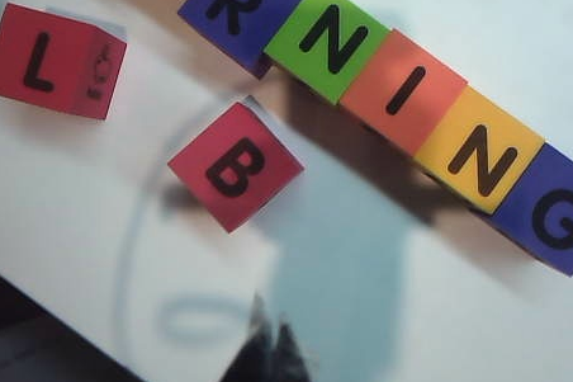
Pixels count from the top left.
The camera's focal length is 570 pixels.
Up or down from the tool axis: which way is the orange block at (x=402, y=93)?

Down

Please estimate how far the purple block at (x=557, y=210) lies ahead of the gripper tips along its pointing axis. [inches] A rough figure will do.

About 7 inches

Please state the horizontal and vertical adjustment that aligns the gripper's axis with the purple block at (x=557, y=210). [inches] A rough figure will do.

Right by 5 inches, down by 5 inches

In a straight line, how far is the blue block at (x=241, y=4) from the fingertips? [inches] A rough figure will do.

About 9 inches

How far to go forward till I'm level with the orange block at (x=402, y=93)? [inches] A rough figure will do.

About 8 inches

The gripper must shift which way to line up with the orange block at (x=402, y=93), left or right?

Right

